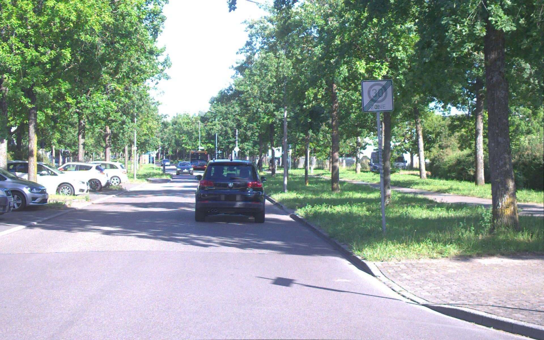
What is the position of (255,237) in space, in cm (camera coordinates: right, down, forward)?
(-32, 151, 2067)

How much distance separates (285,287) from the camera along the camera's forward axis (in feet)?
41.2

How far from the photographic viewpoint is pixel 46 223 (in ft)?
84.5

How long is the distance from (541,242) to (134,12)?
19232 millimetres

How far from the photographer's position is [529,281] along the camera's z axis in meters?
12.8

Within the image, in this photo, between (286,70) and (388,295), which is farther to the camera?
(286,70)

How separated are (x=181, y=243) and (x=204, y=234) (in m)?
2.36

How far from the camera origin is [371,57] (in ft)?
91.1

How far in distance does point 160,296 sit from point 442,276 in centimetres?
429

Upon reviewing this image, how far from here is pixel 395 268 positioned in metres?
14.4

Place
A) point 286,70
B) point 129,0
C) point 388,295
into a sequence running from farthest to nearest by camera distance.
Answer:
point 286,70, point 129,0, point 388,295

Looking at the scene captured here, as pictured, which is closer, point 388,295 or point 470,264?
point 388,295

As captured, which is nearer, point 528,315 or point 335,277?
point 528,315

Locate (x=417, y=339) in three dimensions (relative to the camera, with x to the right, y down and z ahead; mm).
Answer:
(1368, 1600, 9019)

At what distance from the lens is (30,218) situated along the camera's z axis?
2702cm

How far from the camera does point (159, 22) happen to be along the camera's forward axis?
33251mm

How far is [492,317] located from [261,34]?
1144 inches

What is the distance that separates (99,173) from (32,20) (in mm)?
20459

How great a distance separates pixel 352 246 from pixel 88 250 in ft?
15.8

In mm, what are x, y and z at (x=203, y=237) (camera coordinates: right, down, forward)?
(-1398, 1483, 20420)

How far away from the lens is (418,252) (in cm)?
1537

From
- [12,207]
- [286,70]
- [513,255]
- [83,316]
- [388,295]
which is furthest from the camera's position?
[286,70]

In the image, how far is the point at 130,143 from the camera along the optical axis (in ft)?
260
